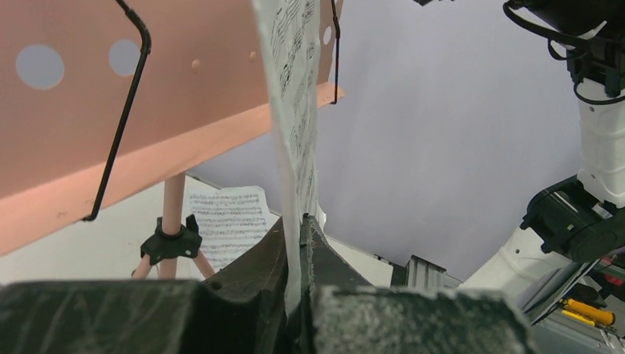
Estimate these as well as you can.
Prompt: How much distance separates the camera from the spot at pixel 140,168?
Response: From the viewpoint of this photo, the spot at pixel 140,168 is 208 millimeters away.

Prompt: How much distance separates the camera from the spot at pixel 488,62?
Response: From the viewpoint of this photo, the spot at pixel 488,62 is 677 millimeters away.

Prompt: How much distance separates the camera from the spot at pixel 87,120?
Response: From the viewpoint of this photo, the spot at pixel 87,120 is 186 millimeters away.

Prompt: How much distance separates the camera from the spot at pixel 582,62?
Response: From the viewpoint of this photo, the spot at pixel 582,62 is 338 millimeters away.

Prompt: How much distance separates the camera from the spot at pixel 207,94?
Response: From the viewpoint of this photo, the spot at pixel 207,94 is 258 millimeters away.

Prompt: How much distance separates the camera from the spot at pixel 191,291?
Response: From the viewpoint of this photo, the spot at pixel 191,291 is 36 millimeters away.

